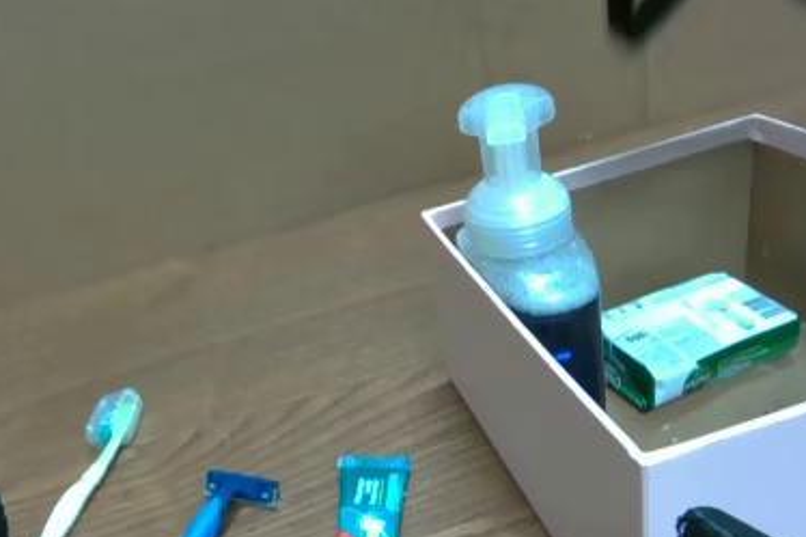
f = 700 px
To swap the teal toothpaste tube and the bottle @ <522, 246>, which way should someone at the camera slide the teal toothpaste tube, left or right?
Right.
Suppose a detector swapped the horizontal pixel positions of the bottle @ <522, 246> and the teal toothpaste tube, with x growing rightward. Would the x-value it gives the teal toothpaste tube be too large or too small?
Too large.
